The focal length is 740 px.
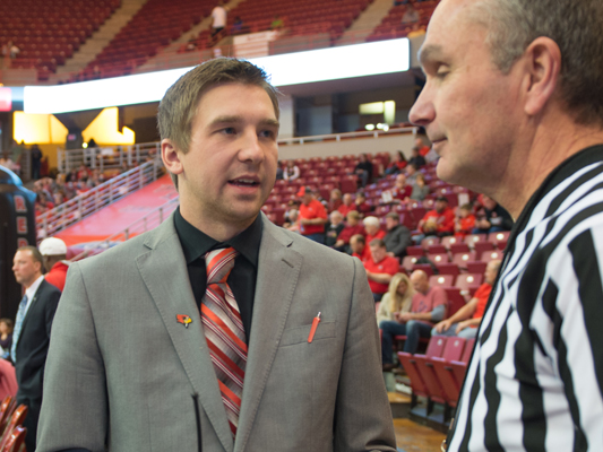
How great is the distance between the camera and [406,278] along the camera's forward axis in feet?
24.3

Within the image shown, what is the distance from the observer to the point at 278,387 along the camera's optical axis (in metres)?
1.35

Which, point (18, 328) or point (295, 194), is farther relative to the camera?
point (295, 194)

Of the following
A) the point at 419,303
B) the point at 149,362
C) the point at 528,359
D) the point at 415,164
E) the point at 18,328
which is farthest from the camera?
the point at 415,164

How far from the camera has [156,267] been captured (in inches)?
56.0

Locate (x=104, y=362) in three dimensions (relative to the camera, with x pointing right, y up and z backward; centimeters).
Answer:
(-36, -25, -135)

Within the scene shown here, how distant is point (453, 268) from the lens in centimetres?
822

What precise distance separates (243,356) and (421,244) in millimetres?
8734

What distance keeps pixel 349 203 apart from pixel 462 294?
486 cm

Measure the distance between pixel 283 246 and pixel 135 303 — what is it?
32 cm

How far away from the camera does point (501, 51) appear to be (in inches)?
33.6

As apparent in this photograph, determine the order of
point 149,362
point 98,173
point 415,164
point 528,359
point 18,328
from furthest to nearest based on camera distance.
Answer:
point 98,173 → point 415,164 → point 18,328 → point 149,362 → point 528,359

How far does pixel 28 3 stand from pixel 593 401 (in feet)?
92.9

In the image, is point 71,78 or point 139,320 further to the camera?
point 71,78

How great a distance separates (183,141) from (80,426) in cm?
58

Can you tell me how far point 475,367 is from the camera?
32.7 inches

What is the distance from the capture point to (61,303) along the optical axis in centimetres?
139

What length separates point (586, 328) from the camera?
660 mm

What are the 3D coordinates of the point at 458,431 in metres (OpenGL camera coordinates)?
(0.18, -0.23, -0.84)

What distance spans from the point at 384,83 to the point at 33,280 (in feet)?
50.4

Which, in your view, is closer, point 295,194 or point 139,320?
point 139,320

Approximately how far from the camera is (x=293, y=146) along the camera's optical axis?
19.6 metres

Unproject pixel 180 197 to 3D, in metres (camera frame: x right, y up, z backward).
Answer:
(-0.26, 0.06, -1.58)
